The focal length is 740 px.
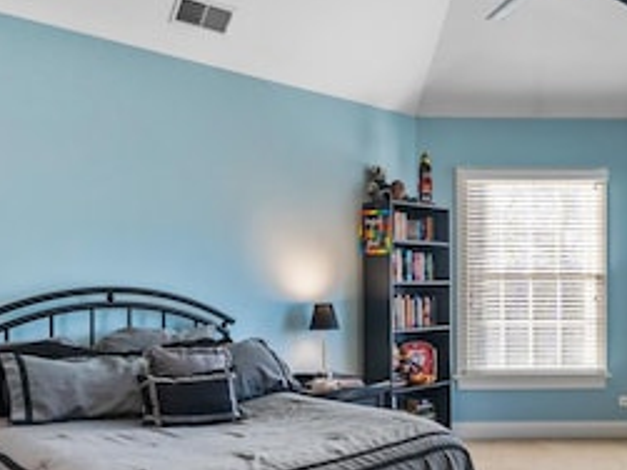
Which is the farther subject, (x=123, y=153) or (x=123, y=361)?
(x=123, y=153)

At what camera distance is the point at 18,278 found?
422 centimetres

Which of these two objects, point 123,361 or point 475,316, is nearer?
point 123,361

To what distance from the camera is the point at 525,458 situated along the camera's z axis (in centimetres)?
517

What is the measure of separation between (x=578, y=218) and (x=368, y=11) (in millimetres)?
2386

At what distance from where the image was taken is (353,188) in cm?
574

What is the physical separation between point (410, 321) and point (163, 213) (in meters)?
2.03

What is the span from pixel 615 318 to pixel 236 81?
3478 mm

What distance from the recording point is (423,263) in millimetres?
5815

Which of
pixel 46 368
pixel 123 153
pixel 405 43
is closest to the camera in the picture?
pixel 46 368

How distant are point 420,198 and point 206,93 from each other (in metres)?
1.82

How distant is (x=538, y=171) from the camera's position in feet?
19.4

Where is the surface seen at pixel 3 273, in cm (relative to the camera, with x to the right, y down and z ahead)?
(-154, 22, 418)

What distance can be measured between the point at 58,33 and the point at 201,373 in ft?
6.75

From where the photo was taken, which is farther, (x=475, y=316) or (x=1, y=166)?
(x=475, y=316)

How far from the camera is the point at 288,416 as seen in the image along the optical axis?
3.57m

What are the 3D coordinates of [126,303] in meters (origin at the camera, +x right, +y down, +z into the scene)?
(-1.03, 0.41, 4.52)

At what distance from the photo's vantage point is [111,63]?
15.2 feet

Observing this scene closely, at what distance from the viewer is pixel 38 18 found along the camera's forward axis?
4.37m

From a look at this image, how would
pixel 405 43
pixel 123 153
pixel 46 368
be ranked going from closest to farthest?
pixel 46 368 → pixel 123 153 → pixel 405 43

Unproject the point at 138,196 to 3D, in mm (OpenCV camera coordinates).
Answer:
(-983, -210, 4670)

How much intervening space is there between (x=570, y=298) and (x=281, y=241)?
245 centimetres

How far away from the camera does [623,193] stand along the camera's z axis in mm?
5847
